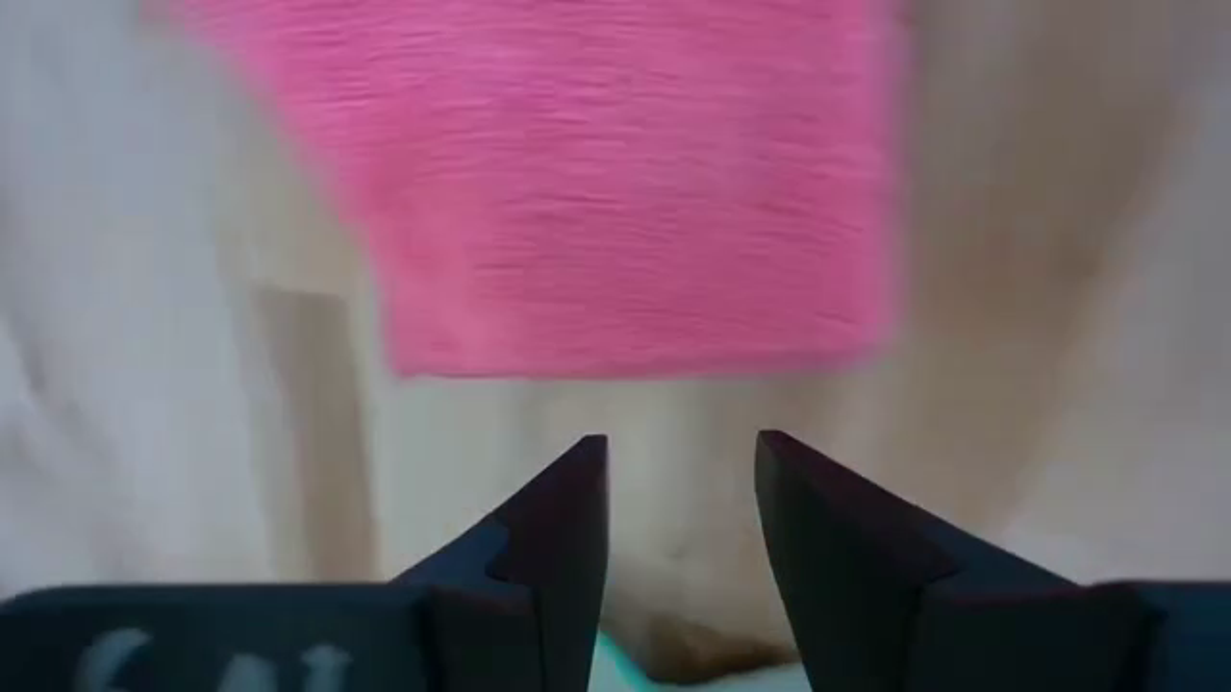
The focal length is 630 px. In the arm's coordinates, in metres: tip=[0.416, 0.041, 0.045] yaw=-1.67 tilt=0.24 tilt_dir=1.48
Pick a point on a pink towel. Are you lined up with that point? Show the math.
Pink towel: at (604, 162)
Where the gripper would land: (707, 368)
Error right in the picture: about -0.023 m
Error up in the picture: about 0.048 m
Picture right, in the arm's axes = (cos(yaw), sin(yaw)) = (cos(-1.67), sin(-1.67)) = (-0.099, -0.995)
Picture up, in the arm's axes = (-sin(yaw), cos(yaw)) = (0.995, -0.099)
Move = error right * picture right + error up * picture up = -0.023 * (-0.099, -0.995) + 0.048 * (0.995, -0.099) = (0.050, 0.018) m
Goal = tip + move = (0.416, 0.041) + (0.050, 0.018) = (0.466, 0.059) m
Length of the move = sqrt(0.050^2 + 0.018^2) = 0.053 m
Lined up (within 0.02 m)? 0.053 >= 0.02, so no
